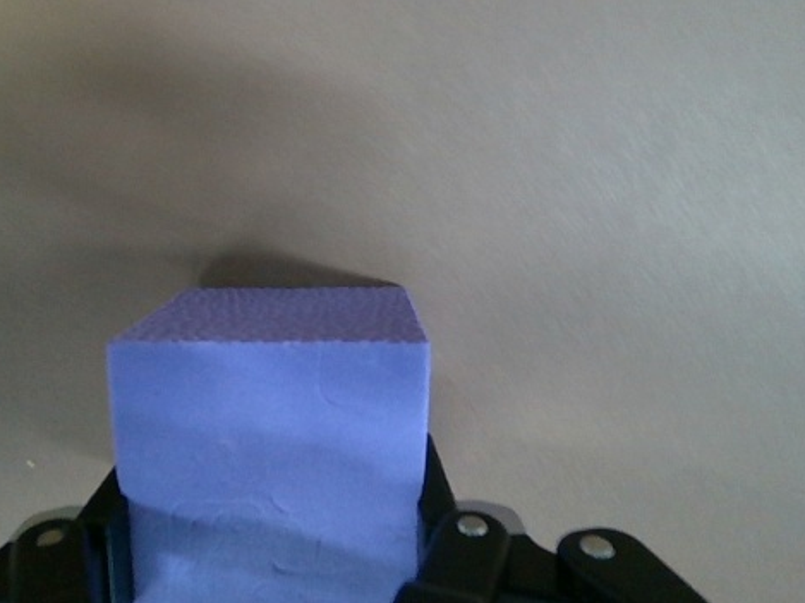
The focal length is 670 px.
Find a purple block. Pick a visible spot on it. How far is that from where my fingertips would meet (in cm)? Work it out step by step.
Where the fingertips would meet: at (281, 462), depth ≈ 16.4 cm
Purple block: at (270, 408), depth ≈ 12.1 cm
Forward = object depth − fingertip depth = 12.1 − 16.4 = -4.3 cm
Right of the fingertips ≈ 0.1 cm
Down from the fingertips ≈ -2.6 cm
Total distance = √(forward² + right² + down²) = √((-4.3)² + 0.1² + (-2.6)²) = 5.0 cm
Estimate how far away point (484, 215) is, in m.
0.17
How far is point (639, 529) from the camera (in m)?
0.18
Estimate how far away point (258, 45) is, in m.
0.17
